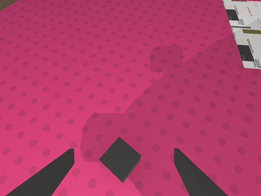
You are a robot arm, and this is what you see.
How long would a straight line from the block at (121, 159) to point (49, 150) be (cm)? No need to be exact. 10
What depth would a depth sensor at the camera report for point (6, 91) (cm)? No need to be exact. 24
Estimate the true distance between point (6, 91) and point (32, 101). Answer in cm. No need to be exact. 5
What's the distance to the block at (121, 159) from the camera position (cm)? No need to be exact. 16
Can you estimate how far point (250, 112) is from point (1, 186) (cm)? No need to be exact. 33
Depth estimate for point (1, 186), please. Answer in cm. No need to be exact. 18
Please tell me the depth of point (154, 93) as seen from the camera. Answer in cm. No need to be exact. 24
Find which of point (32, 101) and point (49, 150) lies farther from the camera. point (32, 101)
